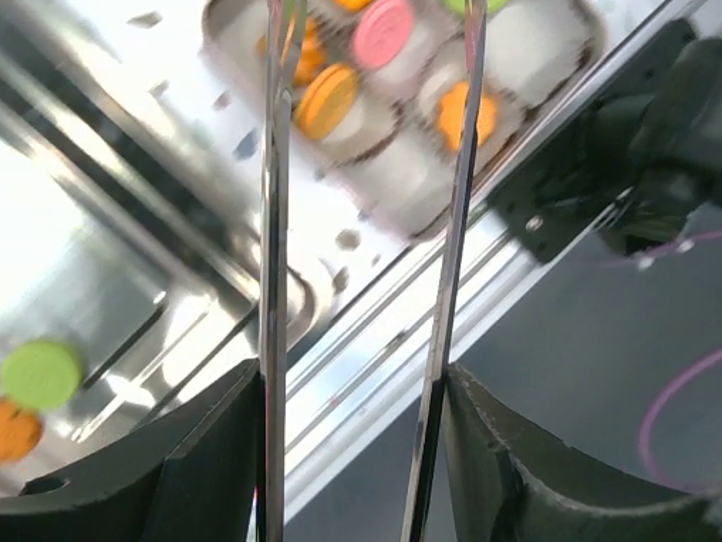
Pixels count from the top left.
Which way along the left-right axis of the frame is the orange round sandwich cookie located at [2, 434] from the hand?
left
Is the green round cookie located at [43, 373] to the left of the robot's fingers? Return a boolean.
true
